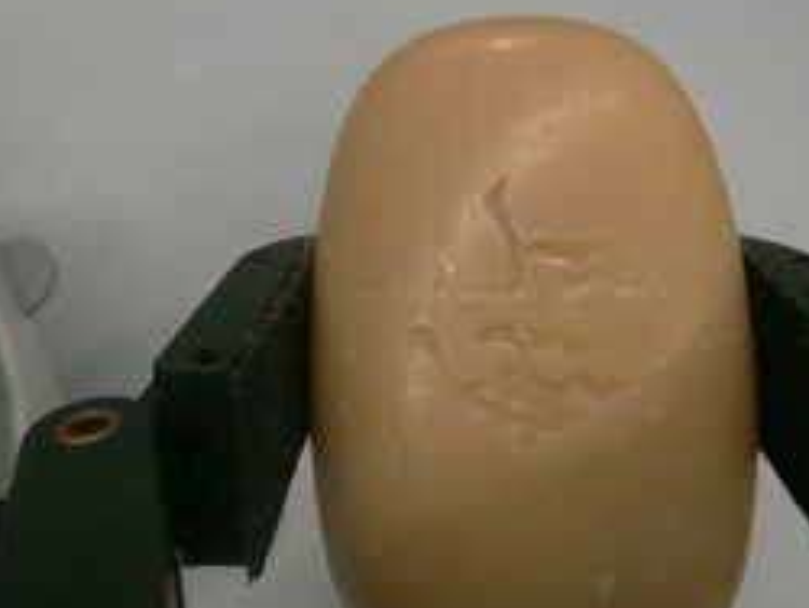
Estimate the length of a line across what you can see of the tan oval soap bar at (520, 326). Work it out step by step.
Real size ~ 5.1 cm
Edges: (315, 326), (749, 326)
Size in pixels = 749 - 315 = 434 px
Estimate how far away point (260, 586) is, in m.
0.163
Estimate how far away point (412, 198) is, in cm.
8.1
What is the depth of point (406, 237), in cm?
8.0
